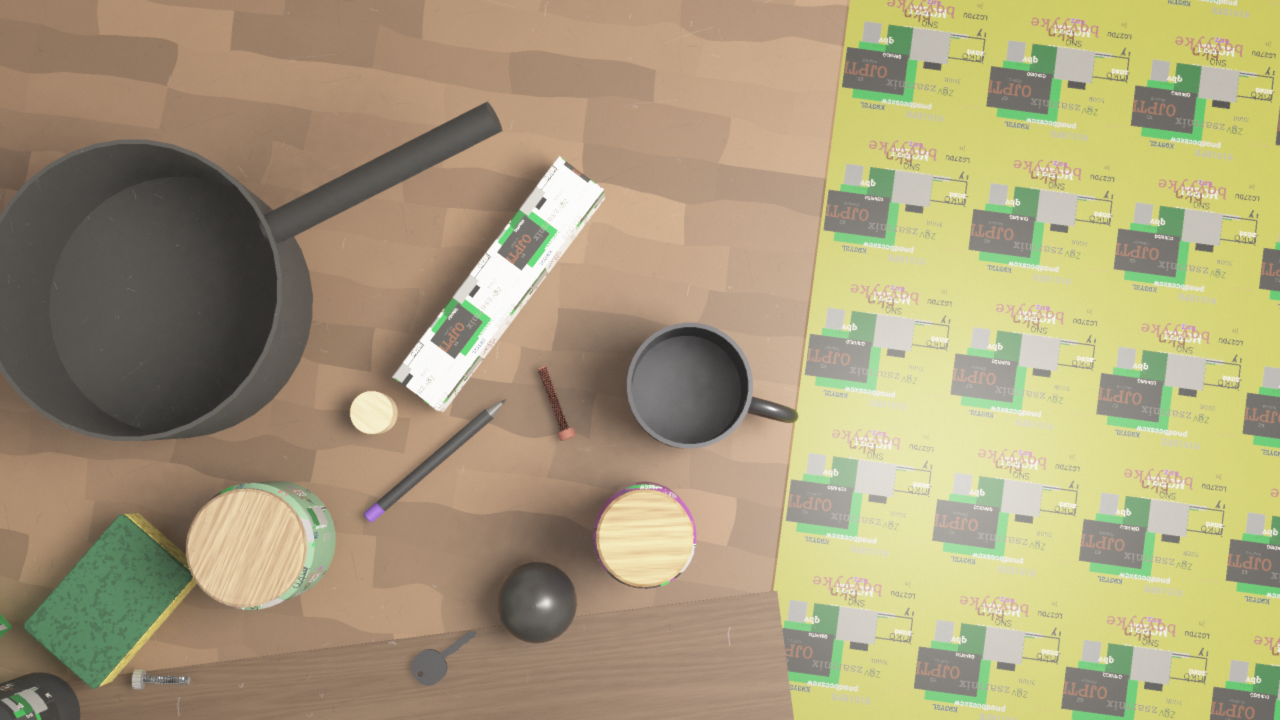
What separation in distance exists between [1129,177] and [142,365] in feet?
4.621

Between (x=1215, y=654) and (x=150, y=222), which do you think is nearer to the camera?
(x=150, y=222)

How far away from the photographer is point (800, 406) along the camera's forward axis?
211.1 centimetres

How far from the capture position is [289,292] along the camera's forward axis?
3.575 ft

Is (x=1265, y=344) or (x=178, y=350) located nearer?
(x=178, y=350)

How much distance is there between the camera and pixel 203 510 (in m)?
1.069

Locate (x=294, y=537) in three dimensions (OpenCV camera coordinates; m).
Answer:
(-0.228, 0.117, 1.067)

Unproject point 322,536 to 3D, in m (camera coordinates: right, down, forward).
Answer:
(-0.219, 0.122, 1.116)

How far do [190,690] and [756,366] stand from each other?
18.49 inches

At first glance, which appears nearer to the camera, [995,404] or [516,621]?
[516,621]

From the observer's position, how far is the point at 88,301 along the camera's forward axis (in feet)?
3.852

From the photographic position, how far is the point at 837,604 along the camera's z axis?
82.53 inches

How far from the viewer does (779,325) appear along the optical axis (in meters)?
1.176

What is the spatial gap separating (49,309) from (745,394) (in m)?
0.509

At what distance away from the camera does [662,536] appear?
103.5 cm

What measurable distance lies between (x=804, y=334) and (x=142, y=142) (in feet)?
1.569

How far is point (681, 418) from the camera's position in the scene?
1169 mm
